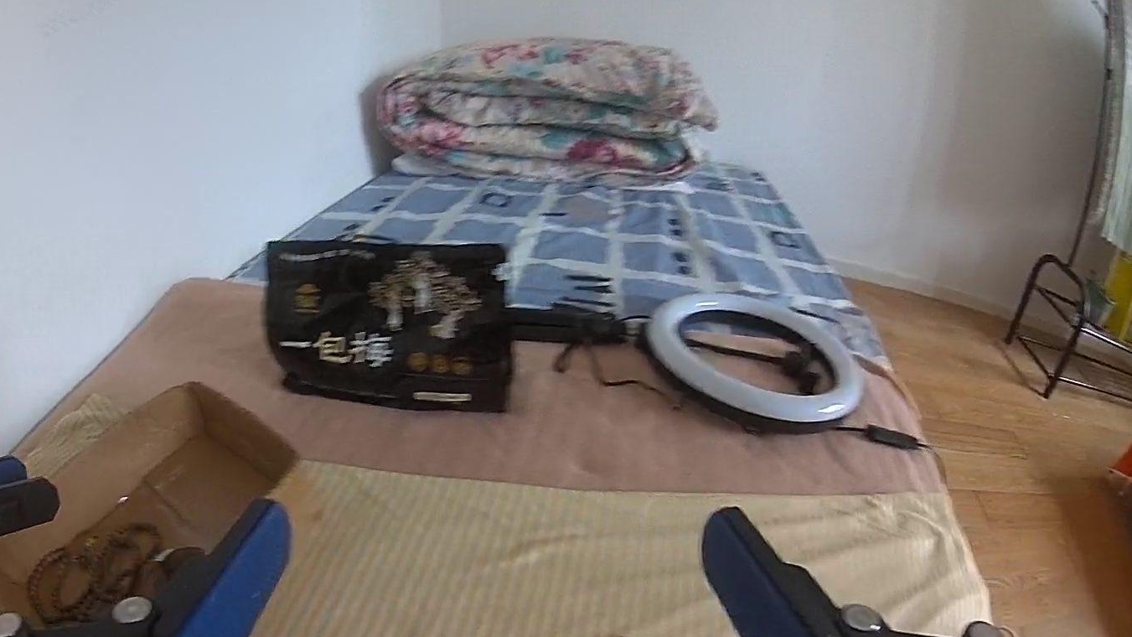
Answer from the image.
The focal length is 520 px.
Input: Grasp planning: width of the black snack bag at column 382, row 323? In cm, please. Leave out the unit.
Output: 15
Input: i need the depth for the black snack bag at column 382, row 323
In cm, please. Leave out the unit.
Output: 46
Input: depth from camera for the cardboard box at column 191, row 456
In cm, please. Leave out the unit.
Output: 40
